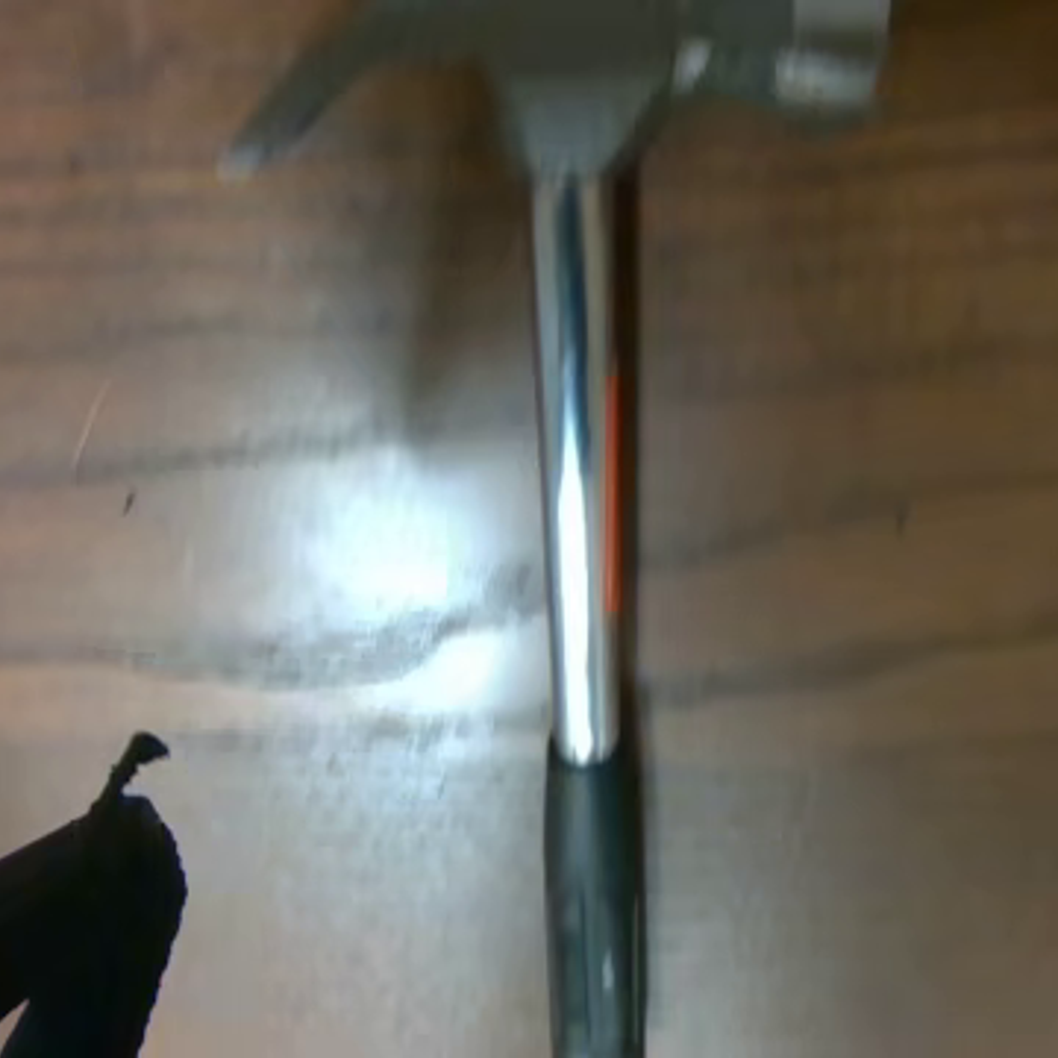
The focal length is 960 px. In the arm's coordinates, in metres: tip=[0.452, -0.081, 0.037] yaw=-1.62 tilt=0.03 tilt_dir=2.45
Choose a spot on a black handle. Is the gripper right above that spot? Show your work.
Black handle: at (592, 806)
Spot straight below the gripper: (632, 642)
Error right in the picture ≈ -0.006 m
Error up in the picture ≈ -0.028 m
Picture right, in the arm's axes = (cos(yaw), sin(yaw)) = (cos(-1.62), sin(-1.62)) = (-0.049, -0.999)
Picture up, in the arm's axes = (-sin(yaw), cos(yaw)) = (0.999, -0.049)
Move = error right × picture right + error up × picture up = -0.006 × (-0.049, -0.999) + (-0.028) × (0.999, -0.049) = (-0.028, 0.007) m
Goal = tip + move = (0.452, -0.081) + (-0.028, 0.007) = (0.424, -0.074) m
Distance to move = √((-0.028)² + 0.007²) = 0.029 m
Lined up (within 0.02 m)? 0.029 ≥ 0.02, so no
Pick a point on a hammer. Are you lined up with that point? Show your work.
Hammer: at (592, 63)
Spot straight below the gripper: (632, 642)
Error right in the picture ≈ -0.005 m
Error up in the picture ≈ 0.073 m
Picture right, in the arm's axes = (cos(yaw), sin(yaw)) = (cos(-1.62), sin(-1.62)) = (-0.049, -0.999)
Picture up, in the arm's axes = (-sin(yaw), cos(yaw)) = (0.999, -0.049)
Move = error right × picture right + error up × picture up = -0.005 × (-0.049, -0.999) + 0.073 × (0.999, -0.049) = (0.073, 0.001) m
Goal = tip + move = (0.452, -0.081) + (0.073, 0.001) = (0.525, -0.080) m
Distance to move = √(0.073² + 0.001²) = 0.073 m
Lined up (within 0.02 m)? 0.073 ≥ 0.02, so no
